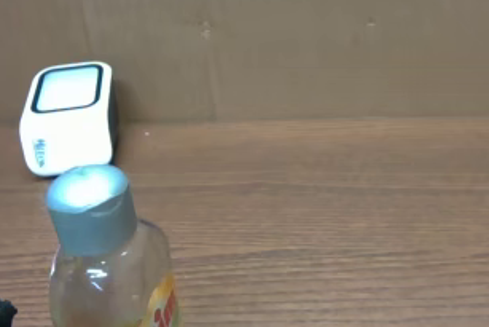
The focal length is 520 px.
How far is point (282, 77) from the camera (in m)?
0.627
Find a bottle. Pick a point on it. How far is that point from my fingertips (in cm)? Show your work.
Where the fingertips would meet: pixel (281, 323), depth ≈ 9.5 cm
Bottle: pixel (115, 310), depth ≈ 20.2 cm
Ahead = object depth − fingertip depth = 20.2 − 9.5 = 10.7 cm
Right of the fingertips ≈ -6.5 cm
Down from the fingertips ≈ 3.5 cm
Distance = √(ahead² + right² + down²) = √(10.7² + (-6.5)² + 3.5²) = 13.0 cm
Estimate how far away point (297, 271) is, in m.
0.389
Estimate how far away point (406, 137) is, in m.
0.578
